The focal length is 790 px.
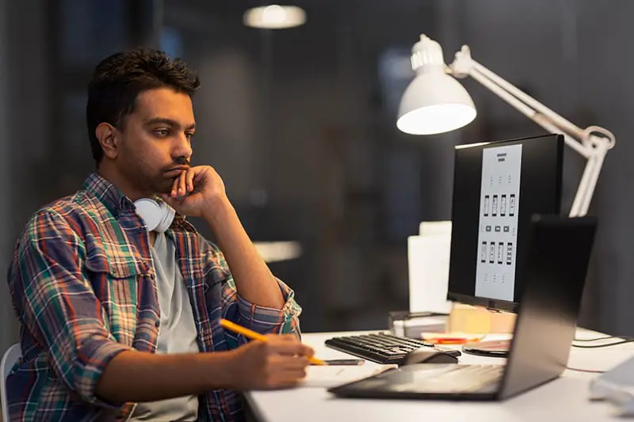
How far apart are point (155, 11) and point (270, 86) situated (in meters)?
0.54

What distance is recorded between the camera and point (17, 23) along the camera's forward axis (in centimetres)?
295

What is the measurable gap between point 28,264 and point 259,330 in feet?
1.61

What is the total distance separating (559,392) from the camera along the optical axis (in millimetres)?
1202

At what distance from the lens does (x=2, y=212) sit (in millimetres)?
2939

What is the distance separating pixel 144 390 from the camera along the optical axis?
1297mm

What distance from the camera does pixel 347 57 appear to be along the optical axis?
3328mm

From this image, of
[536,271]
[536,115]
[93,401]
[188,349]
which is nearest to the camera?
[536,271]

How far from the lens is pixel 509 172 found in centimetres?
162

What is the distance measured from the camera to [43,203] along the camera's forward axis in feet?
9.75

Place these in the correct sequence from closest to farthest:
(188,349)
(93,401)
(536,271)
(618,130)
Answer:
(536,271) < (93,401) < (188,349) < (618,130)

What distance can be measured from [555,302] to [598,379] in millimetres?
133

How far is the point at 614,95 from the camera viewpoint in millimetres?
2980

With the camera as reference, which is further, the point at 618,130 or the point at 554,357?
the point at 618,130

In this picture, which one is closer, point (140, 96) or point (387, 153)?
point (140, 96)

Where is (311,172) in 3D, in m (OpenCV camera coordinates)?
(-0.02, -0.16, 3.28)

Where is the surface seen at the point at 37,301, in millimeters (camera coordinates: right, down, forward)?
(-496, 161, 1399)

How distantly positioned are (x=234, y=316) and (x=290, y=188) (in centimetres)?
156

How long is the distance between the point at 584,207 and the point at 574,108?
1.50 m

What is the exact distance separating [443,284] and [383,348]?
54 cm

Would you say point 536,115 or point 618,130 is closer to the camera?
point 536,115

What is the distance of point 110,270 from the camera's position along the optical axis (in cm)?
153

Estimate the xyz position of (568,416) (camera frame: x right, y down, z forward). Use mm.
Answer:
(335, 273, 1049)
